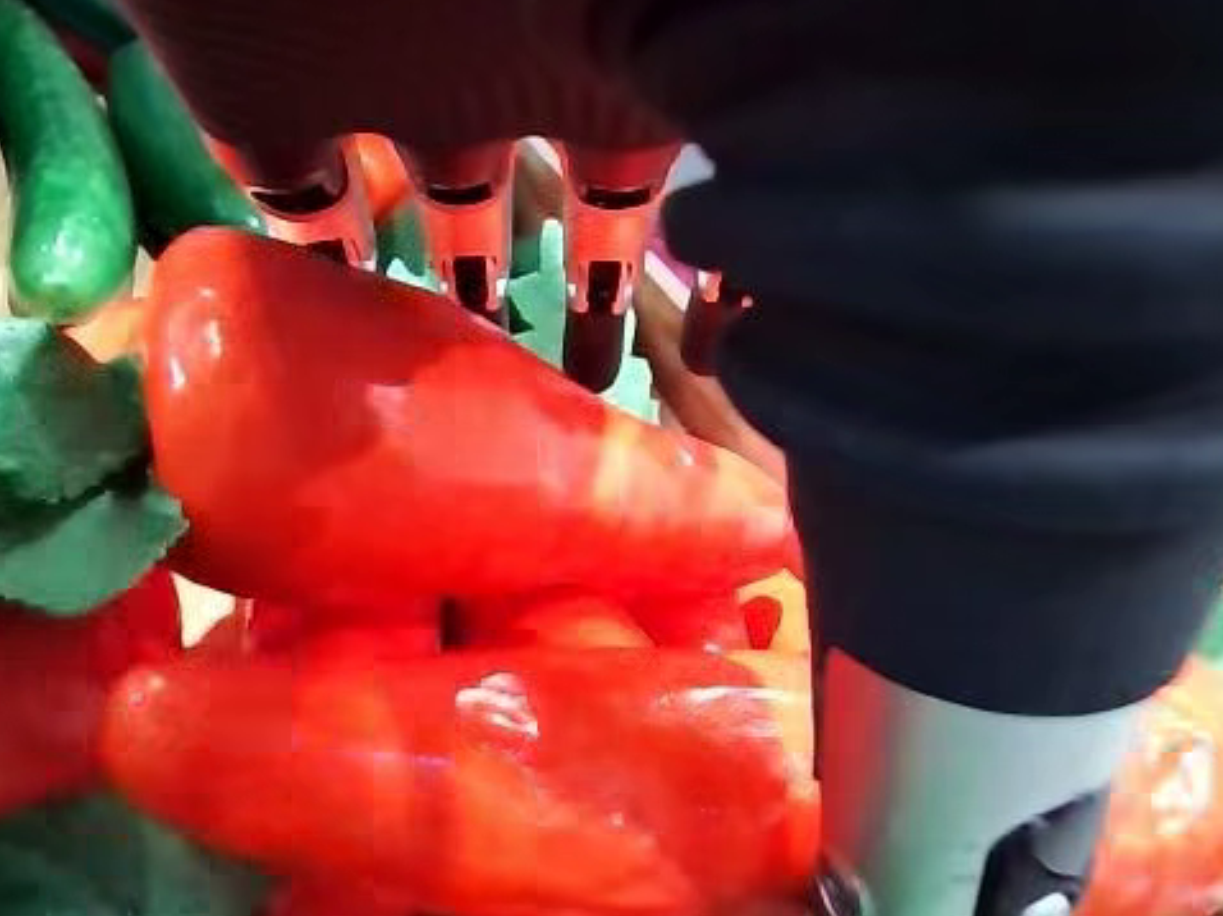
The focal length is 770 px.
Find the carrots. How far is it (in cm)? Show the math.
Position in the image: (461, 443)
Opposite edges: (413, 603), (501, 336)
Apparent span = sqrt((501 - 413)^2 + (603 - 336)^2) = 281 px
Real span: about 3.7 cm
Depth = focal length * real span / apparent span = 770 * 3.7 / 281 = 10.1 cm
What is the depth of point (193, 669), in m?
0.091
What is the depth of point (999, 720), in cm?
6.5
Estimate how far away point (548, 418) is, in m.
0.102
